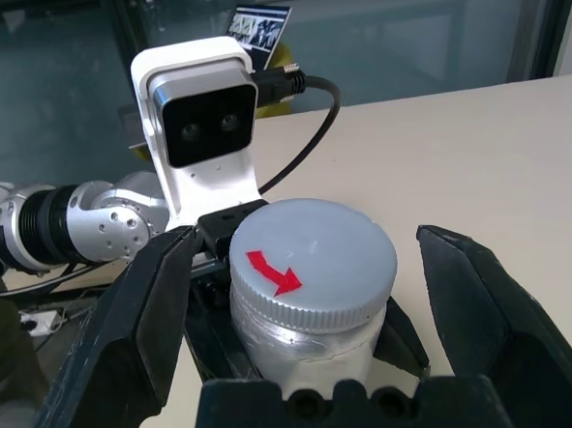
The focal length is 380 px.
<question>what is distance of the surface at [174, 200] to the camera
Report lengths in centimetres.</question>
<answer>roughly 19.9cm</answer>
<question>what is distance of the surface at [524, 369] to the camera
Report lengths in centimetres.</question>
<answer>roughly 7.6cm</answer>
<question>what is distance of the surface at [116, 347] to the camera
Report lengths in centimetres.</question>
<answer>roughly 7.1cm</answer>
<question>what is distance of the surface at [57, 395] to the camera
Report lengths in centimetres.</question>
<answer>roughly 6.2cm</answer>
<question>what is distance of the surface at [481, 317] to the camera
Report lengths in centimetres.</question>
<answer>roughly 8.7cm</answer>
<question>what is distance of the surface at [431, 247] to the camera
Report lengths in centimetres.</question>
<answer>roughly 11.6cm</answer>
